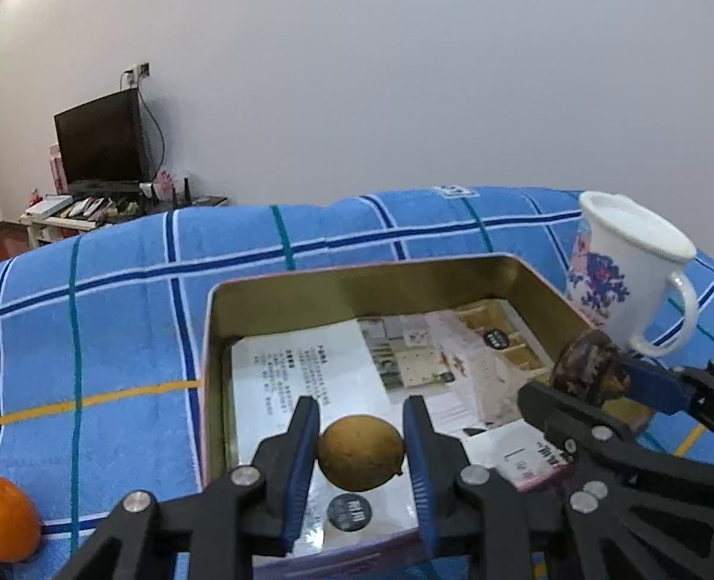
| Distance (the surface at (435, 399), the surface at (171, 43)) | 1670 mm |
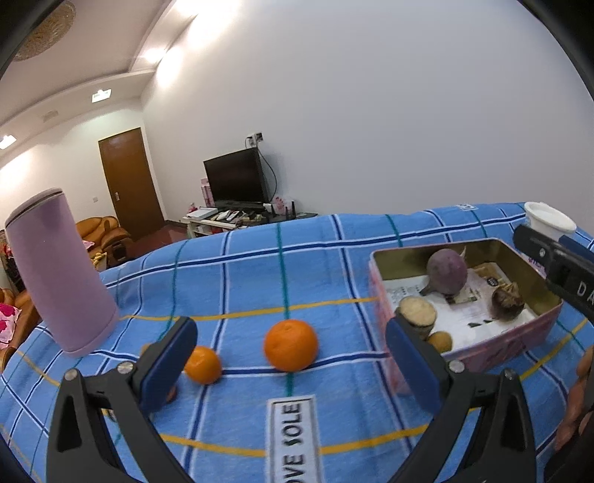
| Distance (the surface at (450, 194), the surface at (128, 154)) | 4590 mm |
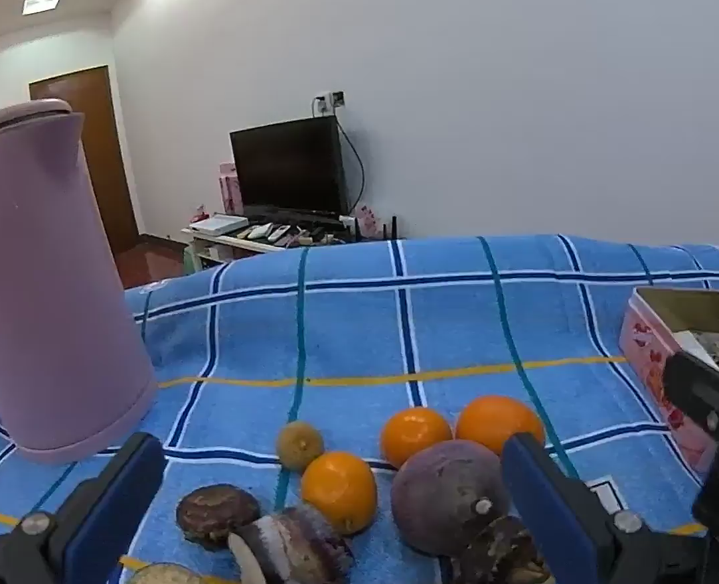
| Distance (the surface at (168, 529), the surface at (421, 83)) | 1587 mm |
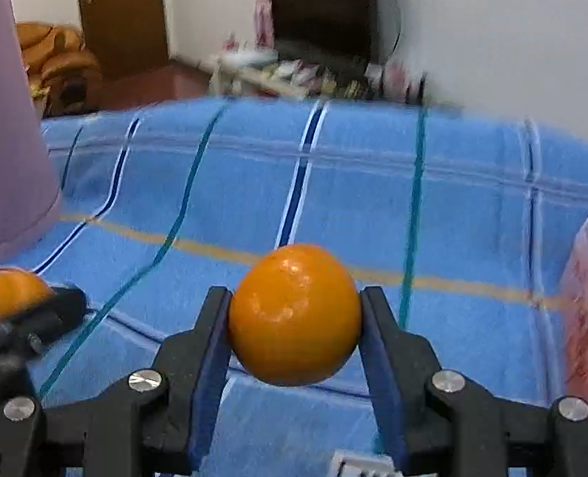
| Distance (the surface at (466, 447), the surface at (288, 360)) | 51 mm |
